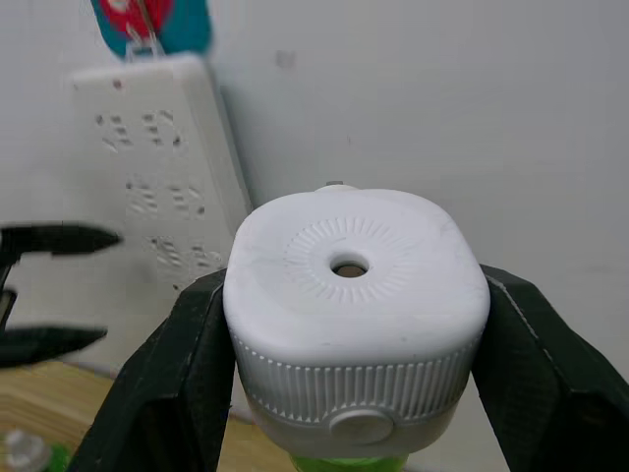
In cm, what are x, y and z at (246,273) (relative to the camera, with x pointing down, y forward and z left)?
(0.8, 7.9, 1.4)

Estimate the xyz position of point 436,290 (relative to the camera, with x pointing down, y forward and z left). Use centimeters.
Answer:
(1.0, 7.5, -2.4)

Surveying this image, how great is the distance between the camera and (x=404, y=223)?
0.309 ft

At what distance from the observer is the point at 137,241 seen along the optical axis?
0.881 feet

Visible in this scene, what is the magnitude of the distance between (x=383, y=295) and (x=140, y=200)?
0.704ft

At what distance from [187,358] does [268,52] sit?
18.1 centimetres

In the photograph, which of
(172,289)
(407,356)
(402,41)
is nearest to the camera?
(407,356)

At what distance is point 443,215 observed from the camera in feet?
0.320

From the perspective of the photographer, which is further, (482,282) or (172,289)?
(172,289)

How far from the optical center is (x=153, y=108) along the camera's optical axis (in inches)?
8.06

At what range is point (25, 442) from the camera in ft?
1.091

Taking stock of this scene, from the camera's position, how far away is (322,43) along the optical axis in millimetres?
191

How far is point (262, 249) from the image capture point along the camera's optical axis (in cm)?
8.6

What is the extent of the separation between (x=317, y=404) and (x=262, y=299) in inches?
0.86

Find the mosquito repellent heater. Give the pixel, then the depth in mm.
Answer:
(355,294), 75 mm

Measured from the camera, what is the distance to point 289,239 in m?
0.090

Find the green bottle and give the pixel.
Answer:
(346, 462)

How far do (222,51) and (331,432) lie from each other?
0.199m

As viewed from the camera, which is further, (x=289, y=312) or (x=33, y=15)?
(x=33, y=15)
